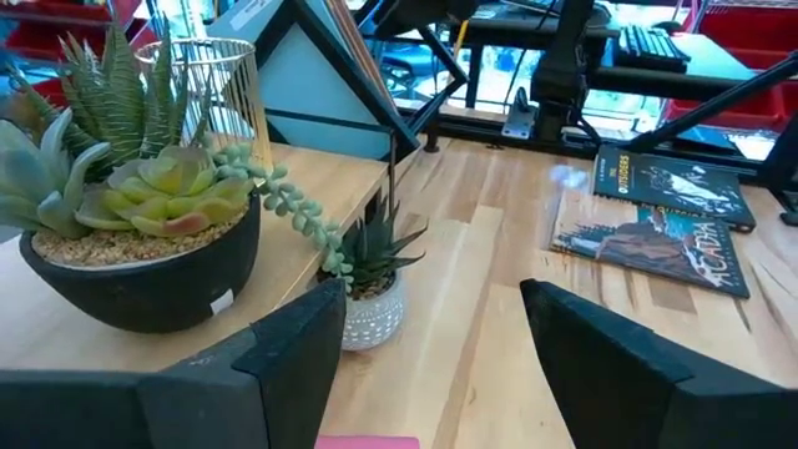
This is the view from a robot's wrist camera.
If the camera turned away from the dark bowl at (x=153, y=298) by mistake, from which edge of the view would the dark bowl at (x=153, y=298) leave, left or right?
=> left
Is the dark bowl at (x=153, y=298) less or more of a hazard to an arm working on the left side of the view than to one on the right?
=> more
